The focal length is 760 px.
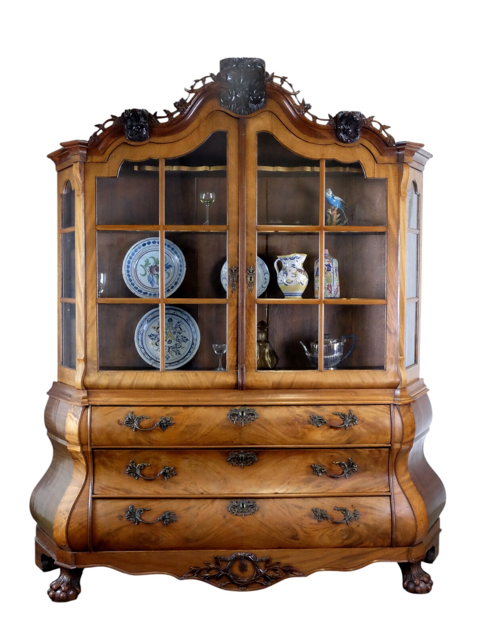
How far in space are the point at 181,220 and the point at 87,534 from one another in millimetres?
1404

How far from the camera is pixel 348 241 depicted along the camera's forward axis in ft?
11.1

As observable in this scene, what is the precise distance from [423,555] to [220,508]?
93 cm

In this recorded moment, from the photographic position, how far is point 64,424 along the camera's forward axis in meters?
3.29

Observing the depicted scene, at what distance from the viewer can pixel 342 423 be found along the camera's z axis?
323cm

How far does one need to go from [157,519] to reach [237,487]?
37 centimetres

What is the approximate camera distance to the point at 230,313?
329cm

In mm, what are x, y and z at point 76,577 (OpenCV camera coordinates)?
(-744, 1125, 3283)

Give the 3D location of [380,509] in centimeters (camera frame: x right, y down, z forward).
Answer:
(56, 83, 326)

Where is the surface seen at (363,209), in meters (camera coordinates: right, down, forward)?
(0.51, -0.48, 3.38)

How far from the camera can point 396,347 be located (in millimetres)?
3326

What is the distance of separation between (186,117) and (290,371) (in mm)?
1175

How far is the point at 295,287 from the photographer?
341cm

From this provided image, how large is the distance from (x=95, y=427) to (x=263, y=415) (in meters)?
0.71

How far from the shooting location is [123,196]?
3.32 meters

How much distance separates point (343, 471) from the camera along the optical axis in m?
3.26

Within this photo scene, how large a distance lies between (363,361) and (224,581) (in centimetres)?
113

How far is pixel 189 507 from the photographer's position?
3.22 m
